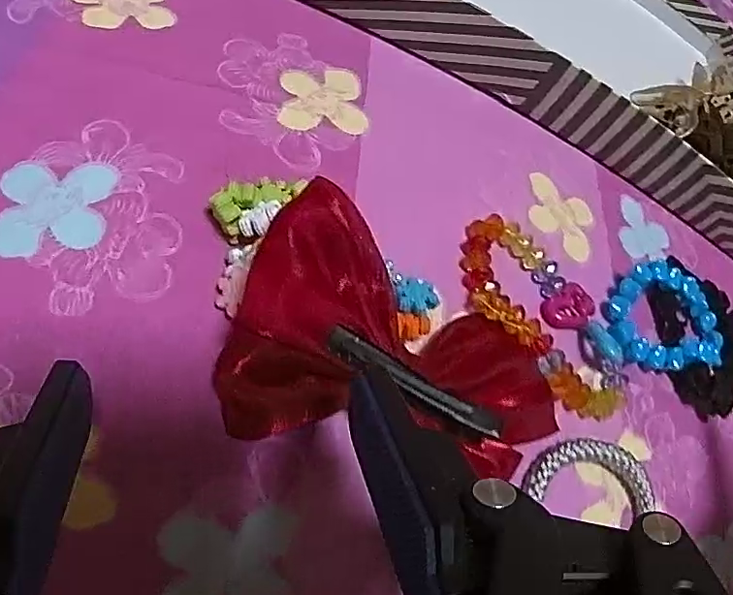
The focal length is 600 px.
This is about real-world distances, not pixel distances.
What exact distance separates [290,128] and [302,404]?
100mm

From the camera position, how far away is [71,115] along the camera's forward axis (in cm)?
17.0

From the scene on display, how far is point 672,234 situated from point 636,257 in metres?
0.040

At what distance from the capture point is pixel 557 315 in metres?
0.207

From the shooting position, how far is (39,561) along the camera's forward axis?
7.2cm

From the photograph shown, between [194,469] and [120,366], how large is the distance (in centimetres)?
3.3

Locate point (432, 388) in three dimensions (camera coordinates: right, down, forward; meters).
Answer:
(0.018, 0.024, 0.155)

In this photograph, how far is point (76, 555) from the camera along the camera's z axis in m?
0.121

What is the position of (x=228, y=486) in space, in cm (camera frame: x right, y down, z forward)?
(-3.3, 4.8, 14.3)

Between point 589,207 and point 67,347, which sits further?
point 589,207

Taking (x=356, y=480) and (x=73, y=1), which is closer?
(x=356, y=480)

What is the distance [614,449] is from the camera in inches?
7.33

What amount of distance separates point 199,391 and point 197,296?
28 millimetres

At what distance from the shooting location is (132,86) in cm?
18.5

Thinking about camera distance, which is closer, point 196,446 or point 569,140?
point 196,446

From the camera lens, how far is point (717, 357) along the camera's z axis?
0.750 ft

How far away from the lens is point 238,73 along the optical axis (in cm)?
20.5
